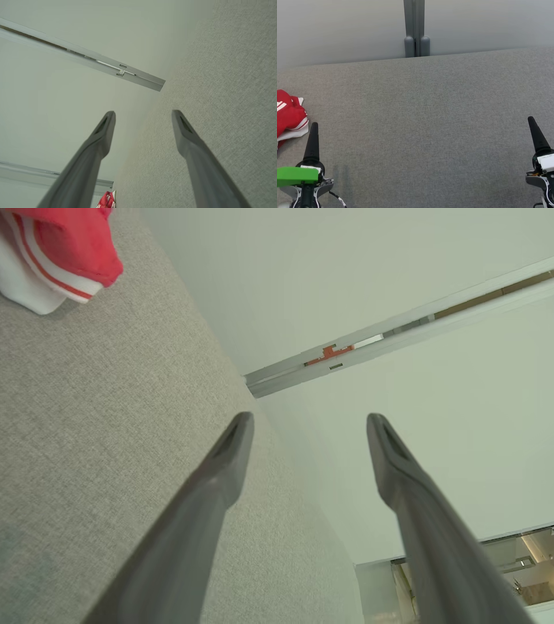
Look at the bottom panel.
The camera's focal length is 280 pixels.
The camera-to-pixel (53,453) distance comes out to 17 cm.
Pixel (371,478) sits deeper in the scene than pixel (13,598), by 79 cm.
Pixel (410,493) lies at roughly 7 cm from the camera.
